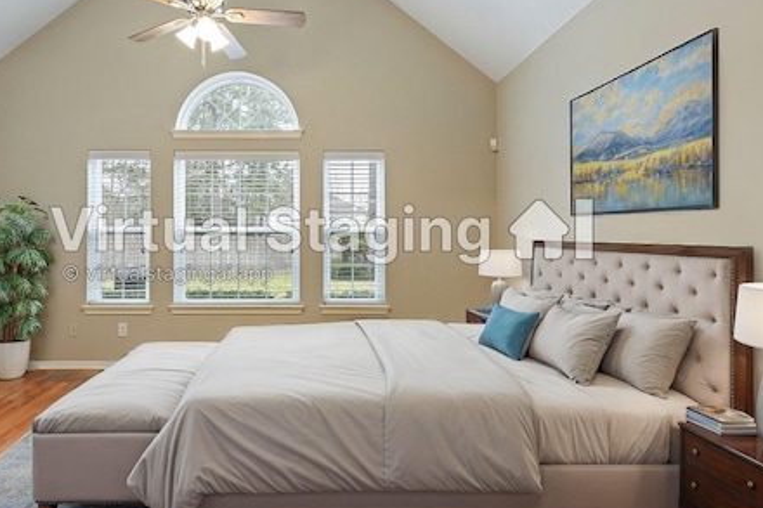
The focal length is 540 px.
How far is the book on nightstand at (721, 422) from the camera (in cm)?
204.5
